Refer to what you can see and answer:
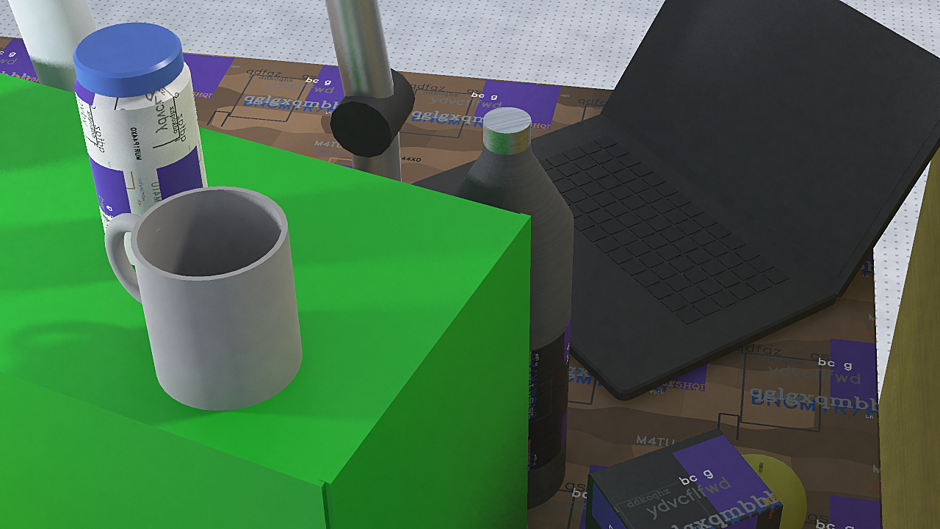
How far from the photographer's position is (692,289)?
4.142 feet

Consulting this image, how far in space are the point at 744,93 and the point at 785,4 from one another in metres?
0.088

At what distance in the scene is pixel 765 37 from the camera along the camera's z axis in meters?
1.354

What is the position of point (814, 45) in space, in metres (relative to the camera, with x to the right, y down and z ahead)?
(0.304, -0.194, 1.315)

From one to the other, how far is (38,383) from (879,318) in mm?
1654

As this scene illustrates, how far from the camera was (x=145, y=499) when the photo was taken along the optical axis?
2.613 feet

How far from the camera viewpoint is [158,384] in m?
0.777

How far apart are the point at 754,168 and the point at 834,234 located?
0.354ft

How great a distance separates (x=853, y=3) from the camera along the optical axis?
116.52 inches

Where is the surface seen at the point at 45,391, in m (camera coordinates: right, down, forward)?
(-0.222, 0.067, 0.778)

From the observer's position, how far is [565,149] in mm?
1432

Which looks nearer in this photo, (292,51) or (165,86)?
(165,86)

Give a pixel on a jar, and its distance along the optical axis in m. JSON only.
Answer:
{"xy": [137, 118], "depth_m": 0.784}

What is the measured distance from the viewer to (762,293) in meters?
1.258

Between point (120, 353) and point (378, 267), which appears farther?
point (378, 267)

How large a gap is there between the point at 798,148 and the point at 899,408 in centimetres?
39.5

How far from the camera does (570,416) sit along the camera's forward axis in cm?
116.2

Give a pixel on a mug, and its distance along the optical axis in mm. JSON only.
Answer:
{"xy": [217, 317], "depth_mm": 722}

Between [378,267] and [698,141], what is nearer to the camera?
[378,267]
